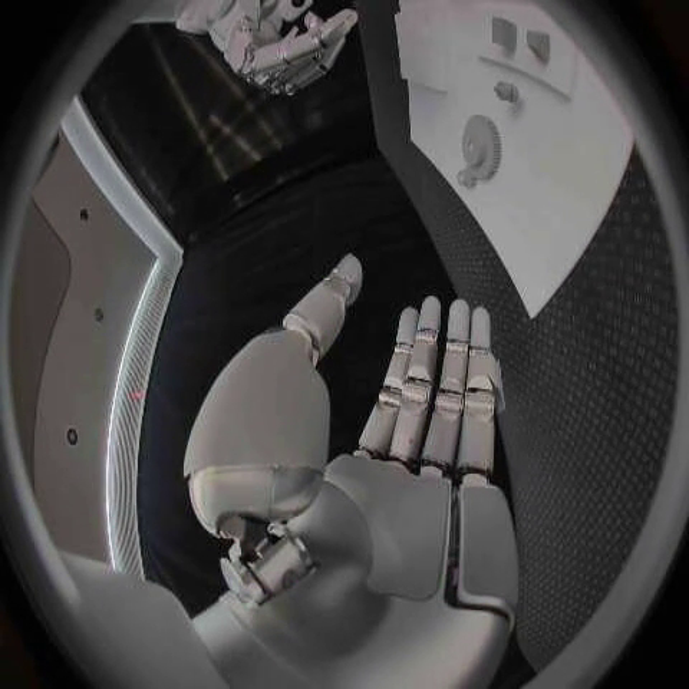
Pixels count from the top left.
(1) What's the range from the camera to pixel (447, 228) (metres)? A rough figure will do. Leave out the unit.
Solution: 0.29
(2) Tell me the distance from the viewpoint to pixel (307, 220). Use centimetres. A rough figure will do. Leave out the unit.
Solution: 114
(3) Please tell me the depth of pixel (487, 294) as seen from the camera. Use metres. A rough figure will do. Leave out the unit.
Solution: 0.23
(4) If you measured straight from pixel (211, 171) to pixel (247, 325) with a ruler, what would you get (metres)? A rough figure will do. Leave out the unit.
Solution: 1.11
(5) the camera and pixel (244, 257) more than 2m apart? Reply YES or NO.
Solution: NO
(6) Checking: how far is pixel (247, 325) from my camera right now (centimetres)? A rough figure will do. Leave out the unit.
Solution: 98
